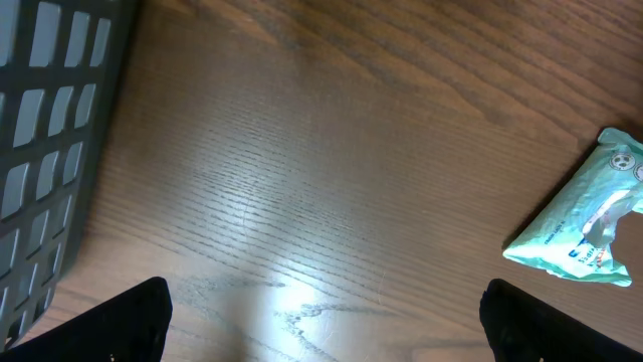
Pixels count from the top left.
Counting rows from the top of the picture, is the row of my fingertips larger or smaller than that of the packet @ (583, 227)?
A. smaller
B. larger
B.
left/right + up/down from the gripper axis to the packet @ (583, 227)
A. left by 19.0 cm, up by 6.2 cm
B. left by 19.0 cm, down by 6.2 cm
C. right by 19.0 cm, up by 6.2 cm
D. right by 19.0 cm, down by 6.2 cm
D.
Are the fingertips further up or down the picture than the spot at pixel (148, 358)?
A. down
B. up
B.
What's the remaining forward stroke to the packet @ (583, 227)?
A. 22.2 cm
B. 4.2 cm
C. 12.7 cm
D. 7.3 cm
C.
